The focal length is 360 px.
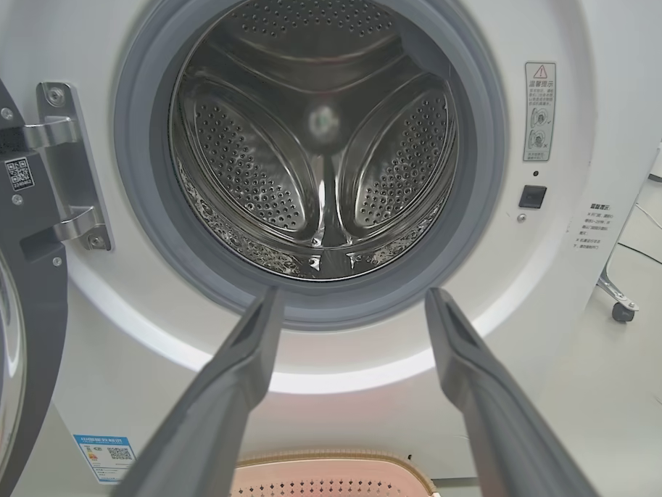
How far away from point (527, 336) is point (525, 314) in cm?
3.2

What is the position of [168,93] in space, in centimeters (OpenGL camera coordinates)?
(-13.7, 13.0, -31.7)

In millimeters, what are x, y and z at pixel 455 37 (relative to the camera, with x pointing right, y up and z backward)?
(90, 153, -257)

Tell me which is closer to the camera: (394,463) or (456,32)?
(456,32)

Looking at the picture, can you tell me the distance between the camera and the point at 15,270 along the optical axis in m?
0.26

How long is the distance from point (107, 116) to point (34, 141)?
2.06 inches

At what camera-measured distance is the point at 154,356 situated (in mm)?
371

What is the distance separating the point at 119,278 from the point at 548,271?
0.40 metres

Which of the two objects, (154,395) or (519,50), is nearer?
(519,50)

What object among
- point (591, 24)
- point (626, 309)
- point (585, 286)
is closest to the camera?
point (591, 24)

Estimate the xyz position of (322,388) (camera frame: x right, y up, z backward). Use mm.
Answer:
(-10, -156, -392)

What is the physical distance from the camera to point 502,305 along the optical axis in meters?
0.34

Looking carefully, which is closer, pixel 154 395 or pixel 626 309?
pixel 154 395

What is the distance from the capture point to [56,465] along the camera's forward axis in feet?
1.54

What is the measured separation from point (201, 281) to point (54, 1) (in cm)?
22.9

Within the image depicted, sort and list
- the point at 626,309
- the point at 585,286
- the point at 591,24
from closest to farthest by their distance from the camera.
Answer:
the point at 591,24 → the point at 585,286 → the point at 626,309

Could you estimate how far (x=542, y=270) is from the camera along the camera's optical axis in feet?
1.05

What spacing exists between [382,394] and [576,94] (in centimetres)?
34.5

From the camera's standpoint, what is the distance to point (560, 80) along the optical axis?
0.26 meters

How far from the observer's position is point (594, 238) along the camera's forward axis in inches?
11.96

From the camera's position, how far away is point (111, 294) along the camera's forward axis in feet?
1.15

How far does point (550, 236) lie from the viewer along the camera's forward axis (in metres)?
0.31

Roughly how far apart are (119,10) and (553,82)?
0.32m
